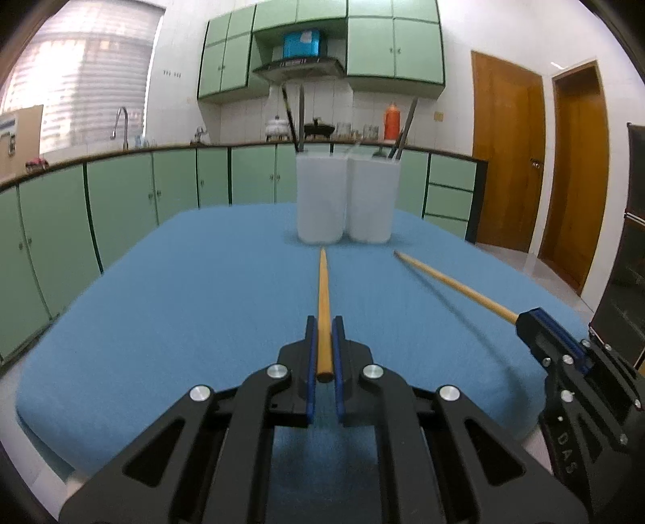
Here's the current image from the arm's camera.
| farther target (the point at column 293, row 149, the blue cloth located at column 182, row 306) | the point at column 293, row 149 |
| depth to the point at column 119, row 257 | 1.09 metres |
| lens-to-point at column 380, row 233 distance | 0.36 metres |
